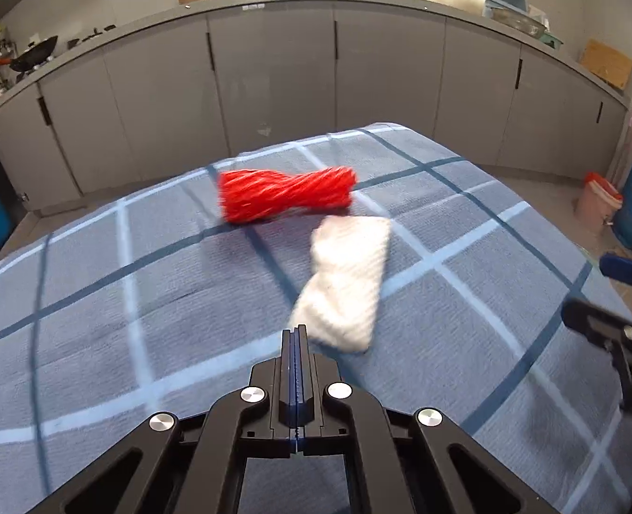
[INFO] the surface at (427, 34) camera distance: 775 millimetres
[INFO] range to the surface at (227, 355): 151 millimetres
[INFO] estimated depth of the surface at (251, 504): 96 millimetres
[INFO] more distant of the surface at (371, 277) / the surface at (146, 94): the surface at (146, 94)
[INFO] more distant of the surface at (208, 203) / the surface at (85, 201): the surface at (85, 201)
